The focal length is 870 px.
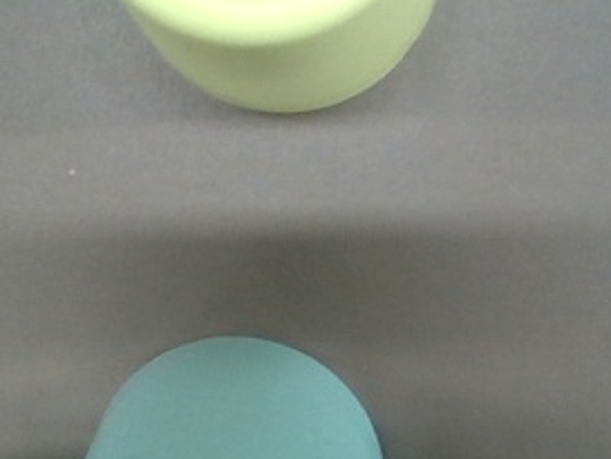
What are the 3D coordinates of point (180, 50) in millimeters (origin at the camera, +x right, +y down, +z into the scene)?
(-23, -32, 155)

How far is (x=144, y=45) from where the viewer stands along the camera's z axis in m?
0.21

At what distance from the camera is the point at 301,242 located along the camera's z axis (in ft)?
0.70

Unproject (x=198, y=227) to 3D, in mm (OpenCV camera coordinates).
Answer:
(-26, -1, 212)

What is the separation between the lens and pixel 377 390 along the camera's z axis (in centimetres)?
21.6

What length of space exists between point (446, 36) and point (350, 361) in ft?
0.27

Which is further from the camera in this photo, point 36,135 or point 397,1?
point 36,135

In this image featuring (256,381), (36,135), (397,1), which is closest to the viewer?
(397,1)

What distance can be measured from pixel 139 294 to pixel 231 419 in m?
0.06

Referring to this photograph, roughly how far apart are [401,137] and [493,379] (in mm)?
63

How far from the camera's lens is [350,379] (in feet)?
0.71

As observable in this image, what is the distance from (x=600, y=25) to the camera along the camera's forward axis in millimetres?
203

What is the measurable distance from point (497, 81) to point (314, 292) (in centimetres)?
6.7

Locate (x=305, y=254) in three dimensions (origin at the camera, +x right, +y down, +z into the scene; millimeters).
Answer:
(0, 6, 212)

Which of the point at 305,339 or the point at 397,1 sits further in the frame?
the point at 305,339

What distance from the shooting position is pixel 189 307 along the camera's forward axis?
0.21m

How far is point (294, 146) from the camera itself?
8.24 inches

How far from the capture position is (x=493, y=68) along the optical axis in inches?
8.09

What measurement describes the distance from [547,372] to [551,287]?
0.069 feet

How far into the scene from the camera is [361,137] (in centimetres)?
20.8

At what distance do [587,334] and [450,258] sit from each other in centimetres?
3.8

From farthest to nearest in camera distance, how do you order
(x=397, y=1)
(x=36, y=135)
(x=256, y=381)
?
(x=36, y=135)
(x=256, y=381)
(x=397, y=1)
